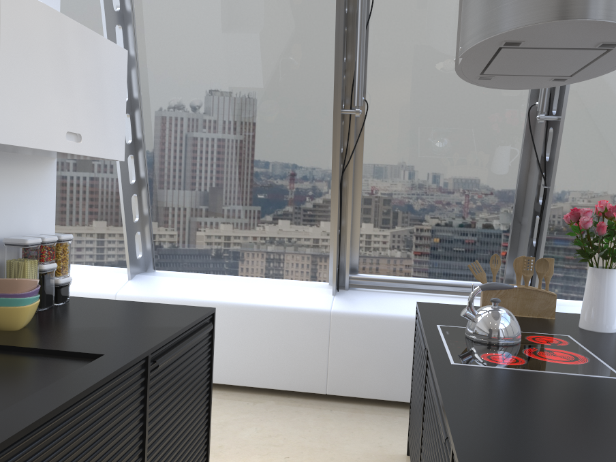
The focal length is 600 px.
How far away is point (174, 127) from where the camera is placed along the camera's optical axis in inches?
172

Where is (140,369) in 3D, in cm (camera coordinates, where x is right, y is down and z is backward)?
(-56, 46, -201)

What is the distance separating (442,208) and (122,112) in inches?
93.1

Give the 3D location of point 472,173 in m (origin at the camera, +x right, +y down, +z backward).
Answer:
(1.13, -0.39, -4.16)

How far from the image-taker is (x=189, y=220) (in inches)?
181

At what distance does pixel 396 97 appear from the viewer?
4.07 m

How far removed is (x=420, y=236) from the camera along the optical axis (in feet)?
14.3

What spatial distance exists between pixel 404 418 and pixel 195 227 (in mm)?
2049

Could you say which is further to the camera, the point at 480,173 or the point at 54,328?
the point at 480,173

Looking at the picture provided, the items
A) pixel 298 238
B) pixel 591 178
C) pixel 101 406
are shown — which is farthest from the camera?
pixel 298 238

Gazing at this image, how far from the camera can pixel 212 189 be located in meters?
4.48

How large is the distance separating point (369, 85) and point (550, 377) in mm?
2578

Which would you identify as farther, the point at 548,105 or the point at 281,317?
the point at 281,317

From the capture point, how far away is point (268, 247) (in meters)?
4.57

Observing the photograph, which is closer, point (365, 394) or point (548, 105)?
point (548, 105)

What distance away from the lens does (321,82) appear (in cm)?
410

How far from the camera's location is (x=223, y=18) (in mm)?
4060

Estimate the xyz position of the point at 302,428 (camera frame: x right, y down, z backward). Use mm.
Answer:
(-35, 1190, -3623)

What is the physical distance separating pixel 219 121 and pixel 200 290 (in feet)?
3.99

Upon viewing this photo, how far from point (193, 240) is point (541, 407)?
337 centimetres

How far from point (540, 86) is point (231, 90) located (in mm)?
2203

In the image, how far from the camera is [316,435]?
139 inches

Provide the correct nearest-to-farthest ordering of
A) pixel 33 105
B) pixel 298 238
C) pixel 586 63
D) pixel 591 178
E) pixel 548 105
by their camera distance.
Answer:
pixel 33 105, pixel 586 63, pixel 548 105, pixel 591 178, pixel 298 238
